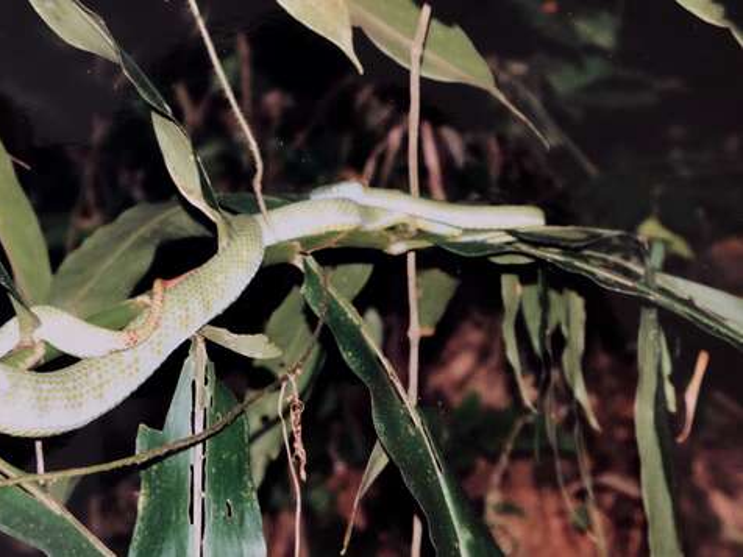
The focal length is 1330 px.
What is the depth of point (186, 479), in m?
0.446
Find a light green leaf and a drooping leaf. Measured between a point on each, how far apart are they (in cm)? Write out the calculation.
Light green leaf: at (653, 442), depth ~ 53.0 cm
Drooping leaf: at (400, 429), depth ~ 46.1 cm
Gap in the image plane ~ 10.7 cm
Depth gap = 53.0 - 46.1 = 6.9 cm
Straight-line distance = sqrt(gap in the image plane**2 + depth gap**2) = sqrt(10.7**2 + 6.9**2) = 12.7 cm
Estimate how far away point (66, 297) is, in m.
0.534
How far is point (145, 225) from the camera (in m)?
0.559
